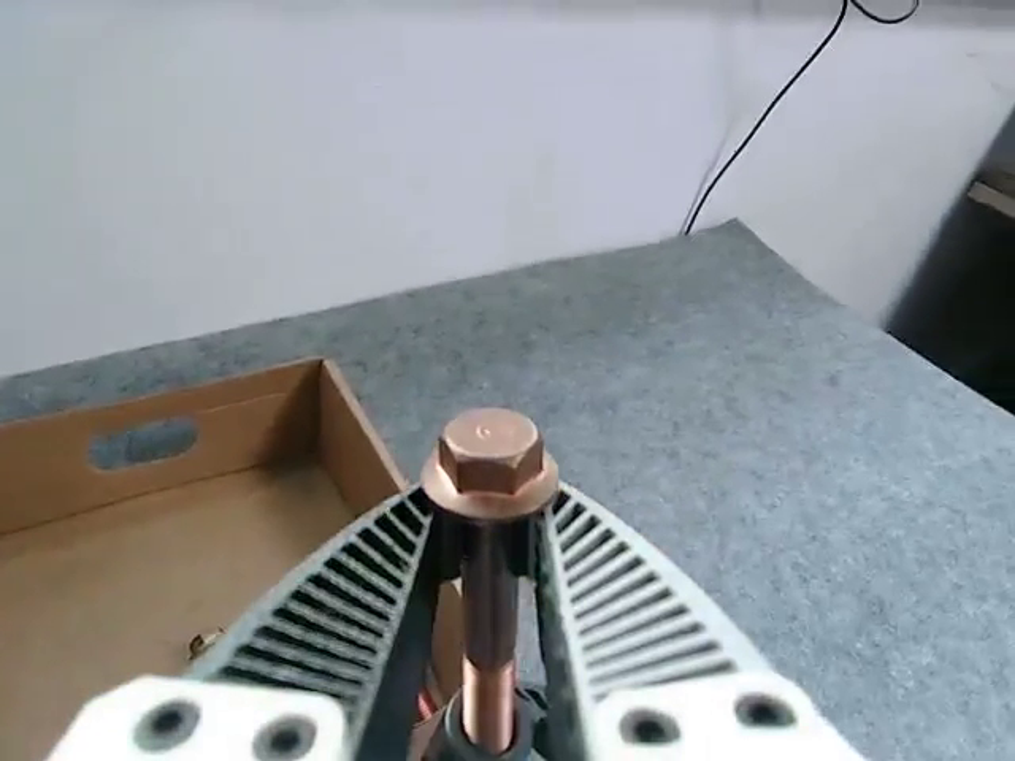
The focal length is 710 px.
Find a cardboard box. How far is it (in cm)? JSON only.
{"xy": [129, 558], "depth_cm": 33.9}
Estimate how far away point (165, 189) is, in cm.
41.5
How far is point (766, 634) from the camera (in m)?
0.368
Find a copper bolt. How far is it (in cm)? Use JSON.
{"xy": [492, 474], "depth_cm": 11.2}
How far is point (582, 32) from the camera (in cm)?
50.4
